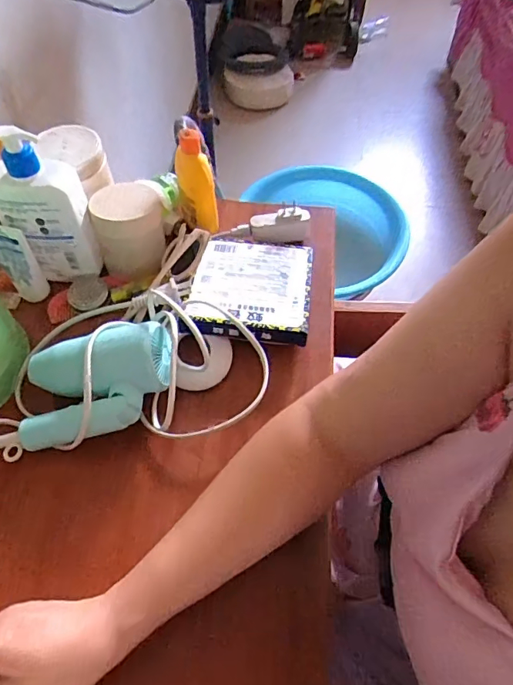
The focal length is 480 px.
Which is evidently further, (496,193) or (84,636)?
(496,193)

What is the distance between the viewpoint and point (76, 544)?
1.368ft

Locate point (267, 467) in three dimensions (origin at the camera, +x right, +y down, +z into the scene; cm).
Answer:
(0.9, 9.9, 37.9)

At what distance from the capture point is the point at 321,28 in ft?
7.831

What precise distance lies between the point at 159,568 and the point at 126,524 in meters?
0.084

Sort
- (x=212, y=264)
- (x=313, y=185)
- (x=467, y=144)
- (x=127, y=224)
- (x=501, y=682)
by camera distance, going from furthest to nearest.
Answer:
(x=467, y=144)
(x=313, y=185)
(x=212, y=264)
(x=127, y=224)
(x=501, y=682)

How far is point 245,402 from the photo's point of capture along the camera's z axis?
480 millimetres

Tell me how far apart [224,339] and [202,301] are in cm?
4.8

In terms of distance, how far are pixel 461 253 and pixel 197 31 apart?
1.113 metres

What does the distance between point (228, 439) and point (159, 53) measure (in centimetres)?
115.3

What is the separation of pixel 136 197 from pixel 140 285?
10.2cm

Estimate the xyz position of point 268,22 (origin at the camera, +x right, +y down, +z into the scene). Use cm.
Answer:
(5.6, -149.3, 224.8)

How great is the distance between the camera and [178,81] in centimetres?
138.3

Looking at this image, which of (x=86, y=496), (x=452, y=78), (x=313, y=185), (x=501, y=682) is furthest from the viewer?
(x=452, y=78)

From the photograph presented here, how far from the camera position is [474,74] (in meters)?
1.864

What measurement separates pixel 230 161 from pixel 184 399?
1812 mm

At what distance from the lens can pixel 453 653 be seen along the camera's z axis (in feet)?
0.980

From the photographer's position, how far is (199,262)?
56.2 cm

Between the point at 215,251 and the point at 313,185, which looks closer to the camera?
the point at 215,251

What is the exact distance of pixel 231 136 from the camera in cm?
205.2

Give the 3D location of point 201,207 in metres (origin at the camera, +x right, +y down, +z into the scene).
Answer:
(-0.069, -0.170, 0.603)

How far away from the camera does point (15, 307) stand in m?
0.566

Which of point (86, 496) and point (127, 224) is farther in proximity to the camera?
point (127, 224)
